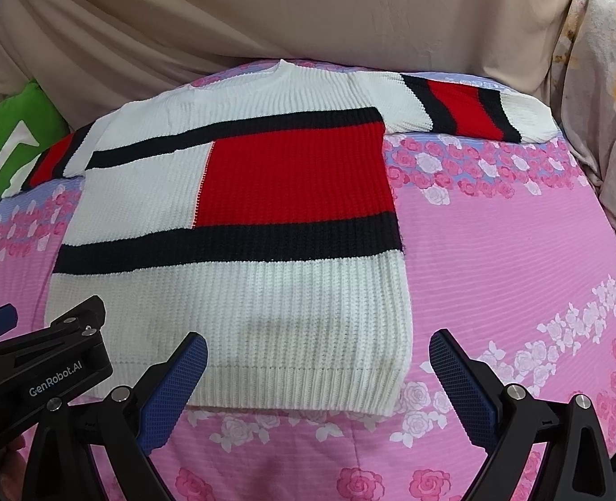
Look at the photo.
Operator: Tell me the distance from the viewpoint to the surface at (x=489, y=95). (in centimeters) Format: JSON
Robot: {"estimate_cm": 43.5}
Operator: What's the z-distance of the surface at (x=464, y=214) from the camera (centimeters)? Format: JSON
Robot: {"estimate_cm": 30.9}
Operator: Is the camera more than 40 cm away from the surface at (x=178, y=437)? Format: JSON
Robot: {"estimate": false}
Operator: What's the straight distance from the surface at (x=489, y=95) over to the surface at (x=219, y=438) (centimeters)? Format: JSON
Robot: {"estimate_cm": 72.4}
